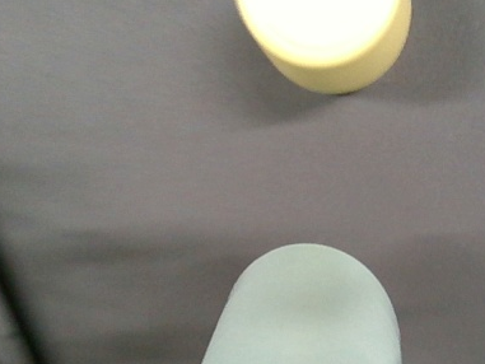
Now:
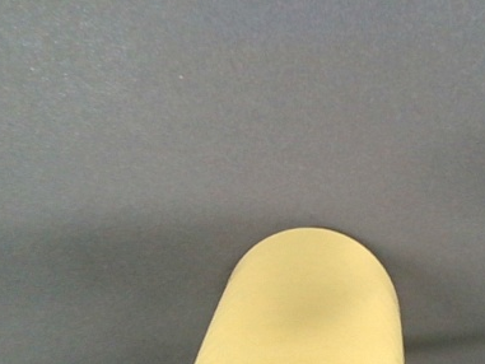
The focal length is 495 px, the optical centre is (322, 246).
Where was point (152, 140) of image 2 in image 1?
out of view
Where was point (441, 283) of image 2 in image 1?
out of view
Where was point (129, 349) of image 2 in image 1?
[164, 21]
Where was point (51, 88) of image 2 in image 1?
out of view
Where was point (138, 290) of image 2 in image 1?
out of view
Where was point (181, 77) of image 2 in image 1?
out of view
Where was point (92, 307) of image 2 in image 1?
out of view
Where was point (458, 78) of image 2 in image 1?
out of view
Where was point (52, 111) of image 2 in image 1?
out of view
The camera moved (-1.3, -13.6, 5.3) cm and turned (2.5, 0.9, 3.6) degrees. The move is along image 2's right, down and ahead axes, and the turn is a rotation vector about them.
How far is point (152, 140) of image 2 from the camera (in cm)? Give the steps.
Same point in image 1: out of view, so can't triangulate
Estimated depth ~ 17.1 cm
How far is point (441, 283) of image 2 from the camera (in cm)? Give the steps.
Same point in image 1: out of view, so can't triangulate
Estimated depth ~ 18.3 cm
